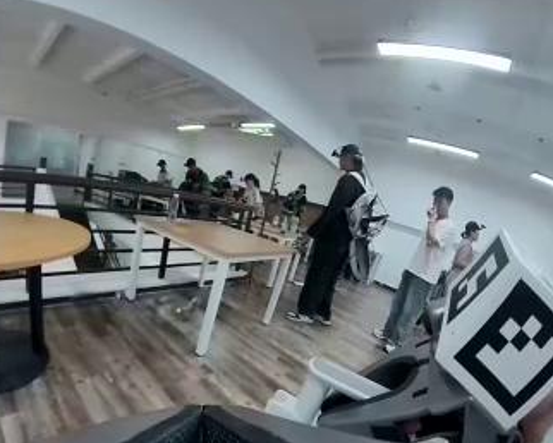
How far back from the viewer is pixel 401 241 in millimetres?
5813

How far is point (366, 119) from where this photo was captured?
545.7 cm

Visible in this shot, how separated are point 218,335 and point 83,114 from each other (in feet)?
22.075

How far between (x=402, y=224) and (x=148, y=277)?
5.377 m

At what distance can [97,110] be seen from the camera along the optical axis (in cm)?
563.8

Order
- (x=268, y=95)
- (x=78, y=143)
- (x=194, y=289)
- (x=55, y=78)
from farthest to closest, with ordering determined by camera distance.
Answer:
(x=78, y=143), (x=55, y=78), (x=268, y=95), (x=194, y=289)

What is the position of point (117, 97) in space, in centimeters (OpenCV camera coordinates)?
(-389.9, -351.3, 589.9)

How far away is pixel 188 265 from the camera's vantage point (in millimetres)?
2716

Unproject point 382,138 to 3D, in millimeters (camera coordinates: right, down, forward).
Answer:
(2415, -1907, 6096)

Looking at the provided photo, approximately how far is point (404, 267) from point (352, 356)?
4.088 m

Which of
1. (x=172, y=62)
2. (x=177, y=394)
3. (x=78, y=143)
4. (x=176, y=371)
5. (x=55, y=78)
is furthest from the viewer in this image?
(x=78, y=143)

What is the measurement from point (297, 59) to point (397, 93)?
177.5 cm

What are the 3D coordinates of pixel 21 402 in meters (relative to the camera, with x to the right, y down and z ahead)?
(-1.084, 0.768, 0.588)

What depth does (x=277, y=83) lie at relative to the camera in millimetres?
3237

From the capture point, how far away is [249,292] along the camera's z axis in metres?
3.000

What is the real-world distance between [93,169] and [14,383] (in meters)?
6.678

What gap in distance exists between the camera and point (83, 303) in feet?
5.130

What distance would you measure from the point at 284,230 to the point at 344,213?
120.8cm

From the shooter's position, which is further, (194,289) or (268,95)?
(268,95)

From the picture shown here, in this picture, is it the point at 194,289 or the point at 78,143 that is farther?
the point at 78,143

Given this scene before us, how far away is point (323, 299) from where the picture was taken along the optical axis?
9.363ft

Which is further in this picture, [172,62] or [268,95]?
[268,95]

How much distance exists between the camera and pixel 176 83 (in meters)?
5.257
